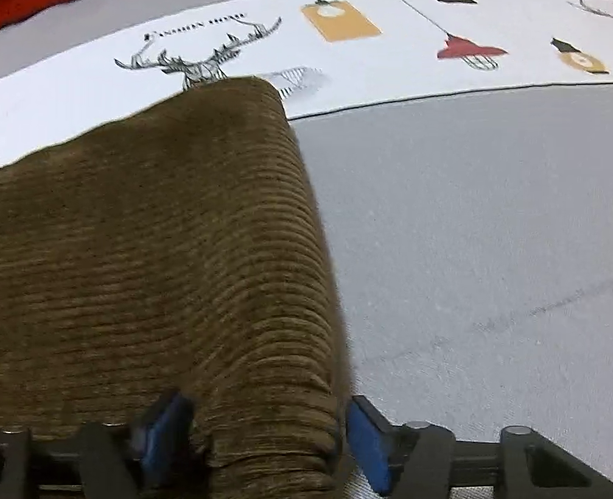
The depth of the surface at column 347, row 177 is 0.280 m.
Between the surface at column 319, row 17 and the surface at column 380, row 208, the lens is nearest to the surface at column 380, row 208.
The distance between the camera and the surface at column 2, row 18 comes out to 0.682 m.
